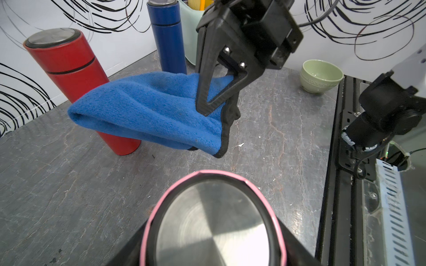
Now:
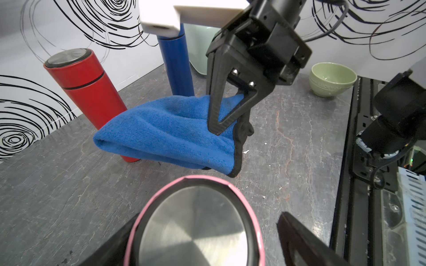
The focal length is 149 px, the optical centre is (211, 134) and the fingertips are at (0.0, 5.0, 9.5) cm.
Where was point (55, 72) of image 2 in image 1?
[38, 53]
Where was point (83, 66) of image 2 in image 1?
[72, 49]
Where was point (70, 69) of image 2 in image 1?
[56, 51]
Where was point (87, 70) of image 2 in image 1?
[75, 53]
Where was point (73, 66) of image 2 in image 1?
[60, 48]
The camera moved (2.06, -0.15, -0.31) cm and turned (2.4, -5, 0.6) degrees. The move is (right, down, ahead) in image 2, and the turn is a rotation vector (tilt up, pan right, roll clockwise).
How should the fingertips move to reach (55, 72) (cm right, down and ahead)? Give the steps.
Match in image 1: (38, 53)
Lens distortion: small
Without the rotation = (38, 53) rotated by (-2.4, 5, -0.6) degrees = (68, 69)
Parallax in x = 68 - 55 = 13 px
Pixels from centre = 68 - 211 = -143 px
Depth = (focal length * move right - pixels from centre * move ahead) / parallax = (149 * 2.06 - (-143) * (-0.31)) / 13 = (306.94 - 44.33) / 13 = 262.61 / 13 = 20.2 cm
Right of the camera ~ -21.2 cm
Down from the camera ~ -7.9 cm
From the fingertips = (right, down, depth) - fingertips = (-21.2, -7.9, 20.2) - (0.0, 5.0, 9.5) = (-21.2, -12.9, 10.7) cm
Would closing now pinch that exact spot? no
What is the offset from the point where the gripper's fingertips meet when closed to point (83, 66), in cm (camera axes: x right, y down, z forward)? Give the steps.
Match in image 1: (72, 49)
Lens distortion: small
Without the rotation = (72, 49) rotated by (-2.4, 5, -0.6) degrees = (96, 64)
Parallax in x = 96 - 83 = 13 px
Pixels from centre = 96 - 211 = -115 px
Depth = (focal length * move right - pixels from centre * move ahead) / parallax = (149 * 2.06 - (-115) * (-0.31)) / 13 = (306.94 - 35.65) / 13 = 271.29 / 13 = 20.9 cm
Right of the camera ~ -18.0 cm
Down from the camera ~ -8.9 cm
From the fingertips = (right, down, depth) - fingertips = (-18.0, -8.9, 20.9) - (0.0, 5.0, 9.5) = (-18.0, -13.9, 11.4) cm
Would closing now pinch that exact spot? no
